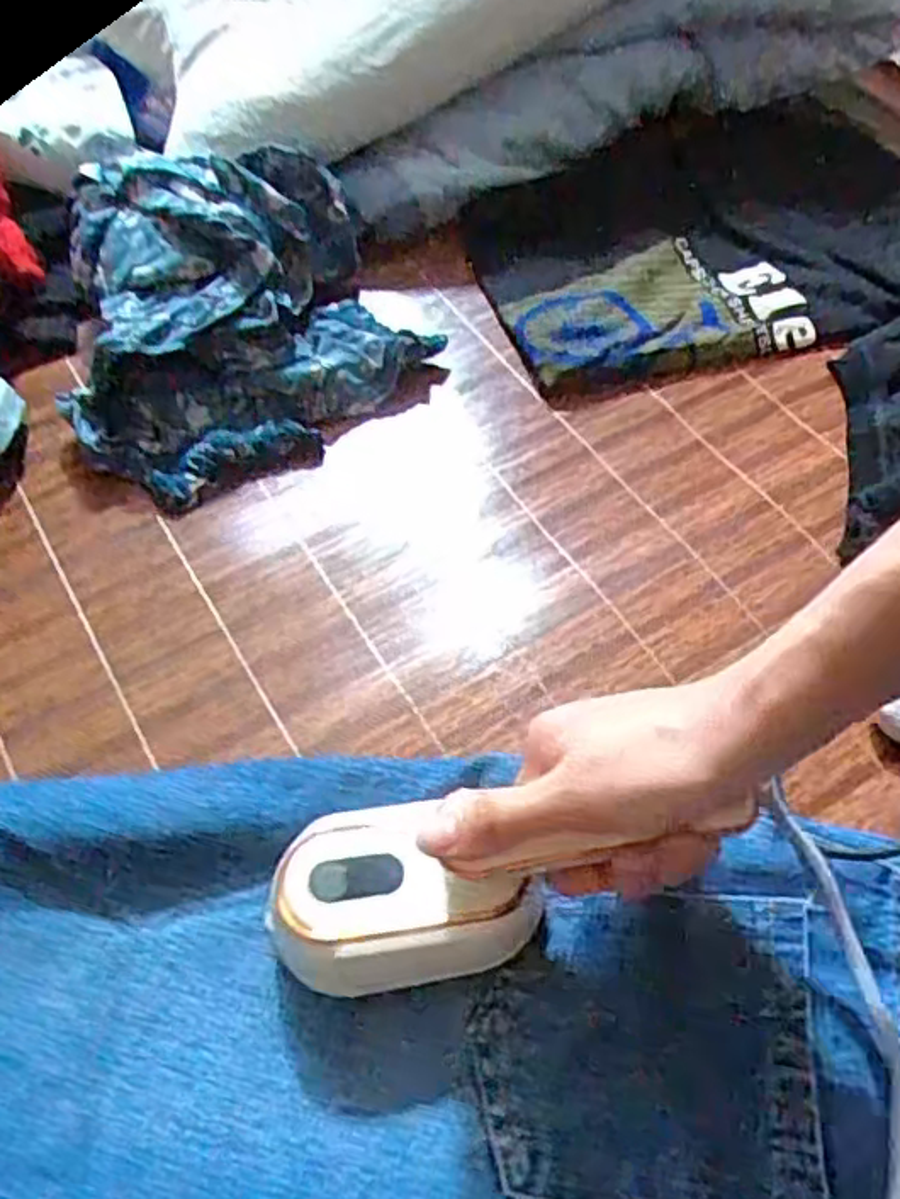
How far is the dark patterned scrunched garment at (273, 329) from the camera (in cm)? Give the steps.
Opposite edges: (92, 339), (444, 339)
True size ≈ 22.0 cm
Size in the image = 444 - 92 = 352 px
Focal length ≈ 970 px
Distance = focal length · true size / size in the image = 970 · 22.0 / 352 = 60.6 cm
